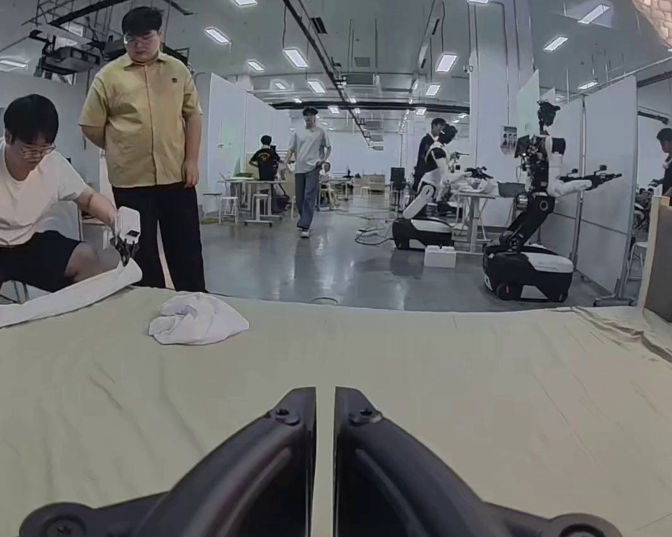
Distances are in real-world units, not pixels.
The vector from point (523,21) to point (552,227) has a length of 390 cm.
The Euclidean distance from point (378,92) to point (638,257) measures 584 cm.
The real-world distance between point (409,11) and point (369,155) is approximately 299 cm.
